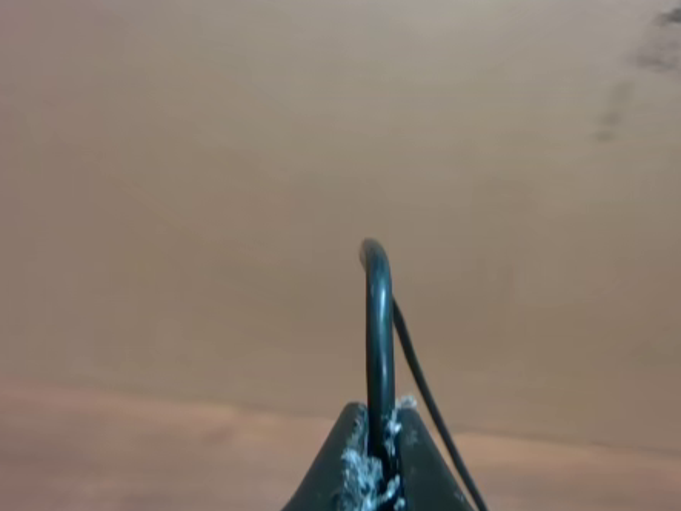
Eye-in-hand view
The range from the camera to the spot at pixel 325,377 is 77.9 cm.
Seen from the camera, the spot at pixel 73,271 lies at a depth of 71.7 cm.
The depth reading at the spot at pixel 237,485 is 66.8 cm.
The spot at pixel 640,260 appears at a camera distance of 68.9 cm.
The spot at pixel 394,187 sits 65.4 cm from the camera.
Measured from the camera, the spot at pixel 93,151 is 64.9 cm away.
